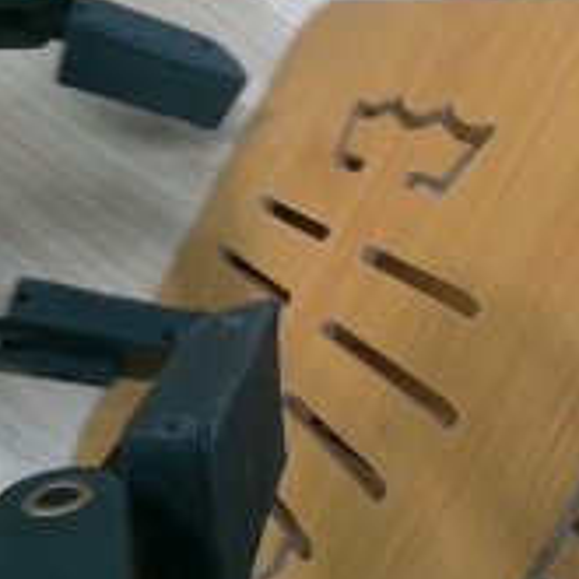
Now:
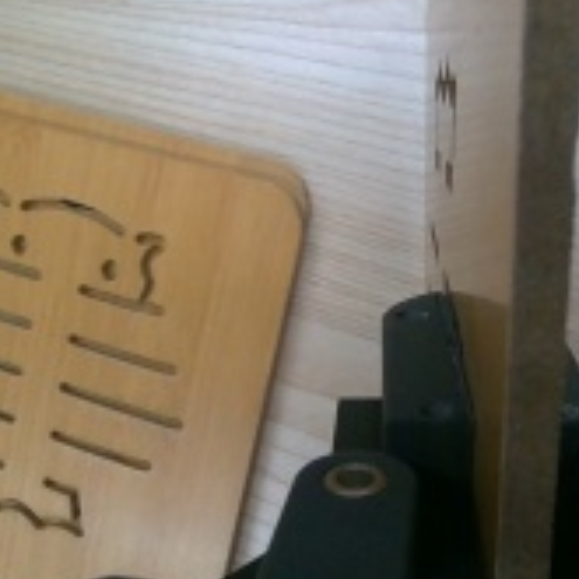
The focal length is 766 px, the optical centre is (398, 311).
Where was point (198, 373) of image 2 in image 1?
out of view
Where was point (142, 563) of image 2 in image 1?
out of view
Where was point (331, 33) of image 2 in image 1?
out of view
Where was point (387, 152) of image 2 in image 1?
out of view
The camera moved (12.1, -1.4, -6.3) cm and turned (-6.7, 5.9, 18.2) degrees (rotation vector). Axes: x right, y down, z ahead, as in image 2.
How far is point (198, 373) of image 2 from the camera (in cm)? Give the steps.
Same point in image 1: out of view, so can't triangulate
Depth ≈ 21.5 cm
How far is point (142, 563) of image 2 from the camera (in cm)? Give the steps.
Same point in image 1: out of view, so can't triangulate
Depth ≈ 22.3 cm
